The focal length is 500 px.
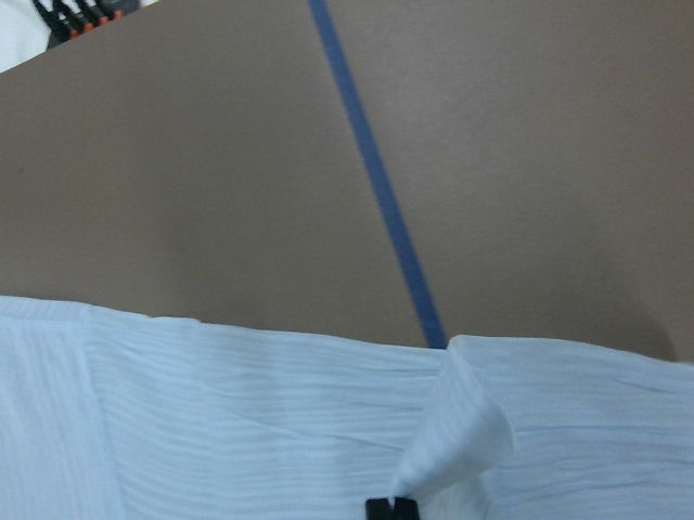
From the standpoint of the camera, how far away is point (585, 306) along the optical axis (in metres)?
0.235

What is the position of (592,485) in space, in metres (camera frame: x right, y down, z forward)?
(0.108, 0.101, 0.222)

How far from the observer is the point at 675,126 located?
243 millimetres

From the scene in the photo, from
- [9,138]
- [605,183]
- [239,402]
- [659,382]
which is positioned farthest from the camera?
[9,138]

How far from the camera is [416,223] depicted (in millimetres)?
260

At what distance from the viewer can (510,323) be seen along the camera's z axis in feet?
0.788

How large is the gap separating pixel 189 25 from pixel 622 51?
254 mm

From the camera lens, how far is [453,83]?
0.273m

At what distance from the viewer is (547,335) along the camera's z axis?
9.27 inches

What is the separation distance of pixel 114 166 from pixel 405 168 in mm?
179

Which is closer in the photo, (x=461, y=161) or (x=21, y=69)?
(x=461, y=161)

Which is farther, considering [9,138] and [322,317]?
[9,138]

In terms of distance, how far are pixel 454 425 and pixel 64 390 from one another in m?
0.227

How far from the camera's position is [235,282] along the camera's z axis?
0.903ft

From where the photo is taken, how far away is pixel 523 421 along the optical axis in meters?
0.232

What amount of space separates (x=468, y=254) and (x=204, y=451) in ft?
0.563

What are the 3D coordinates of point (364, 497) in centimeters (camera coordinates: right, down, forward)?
(0.8, 11.5, 24.1)

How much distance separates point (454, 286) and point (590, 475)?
4.05 inches

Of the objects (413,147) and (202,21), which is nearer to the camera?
(413,147)

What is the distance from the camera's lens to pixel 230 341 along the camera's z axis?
0.887 feet

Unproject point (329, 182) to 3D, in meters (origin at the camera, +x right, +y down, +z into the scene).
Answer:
(-0.011, -0.042, 0.276)

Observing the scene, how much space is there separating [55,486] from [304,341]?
163mm

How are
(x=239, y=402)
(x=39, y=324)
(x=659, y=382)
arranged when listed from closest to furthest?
(x=659, y=382), (x=239, y=402), (x=39, y=324)
